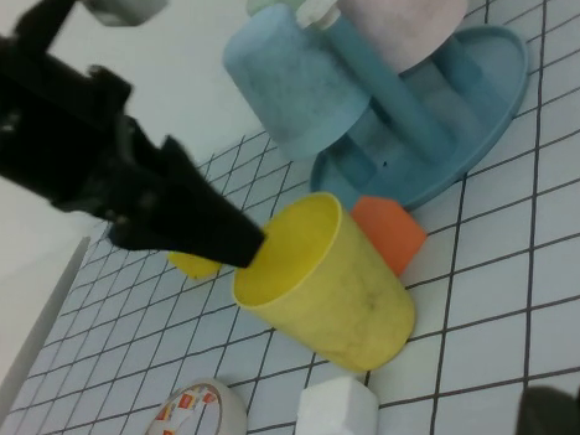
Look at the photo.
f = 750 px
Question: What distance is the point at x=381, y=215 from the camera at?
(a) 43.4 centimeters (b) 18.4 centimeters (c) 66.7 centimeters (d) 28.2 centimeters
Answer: (a)

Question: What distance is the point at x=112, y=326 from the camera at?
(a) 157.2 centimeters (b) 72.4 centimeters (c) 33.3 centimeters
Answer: (b)

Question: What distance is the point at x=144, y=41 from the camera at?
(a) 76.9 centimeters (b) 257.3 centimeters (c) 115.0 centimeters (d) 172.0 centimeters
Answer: (a)

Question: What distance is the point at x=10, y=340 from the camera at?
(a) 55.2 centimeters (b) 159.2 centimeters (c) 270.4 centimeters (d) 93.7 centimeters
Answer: (d)

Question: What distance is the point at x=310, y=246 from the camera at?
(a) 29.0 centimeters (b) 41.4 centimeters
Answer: (b)

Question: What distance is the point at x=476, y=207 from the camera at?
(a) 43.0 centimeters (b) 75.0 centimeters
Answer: (a)

